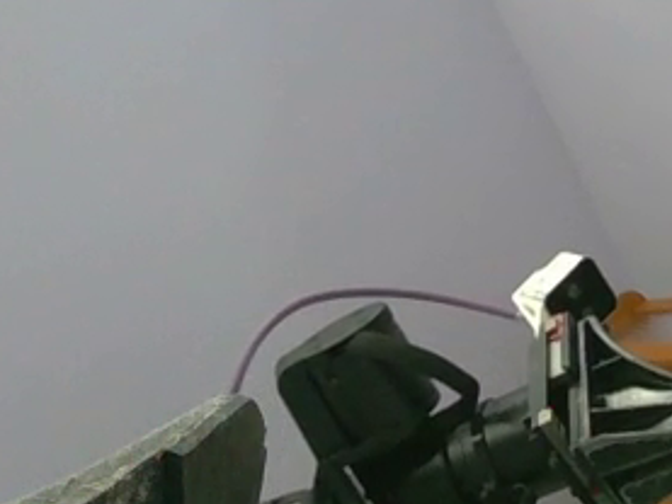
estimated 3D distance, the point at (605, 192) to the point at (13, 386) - 59.3 cm
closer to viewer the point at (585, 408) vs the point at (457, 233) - The point at (585, 408)
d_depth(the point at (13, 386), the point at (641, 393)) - 38.4 cm
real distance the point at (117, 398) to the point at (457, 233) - 35.5 cm
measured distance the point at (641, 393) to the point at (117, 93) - 58.3 cm
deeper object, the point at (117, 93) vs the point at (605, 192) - The point at (605, 192)
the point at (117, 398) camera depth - 90.7 cm
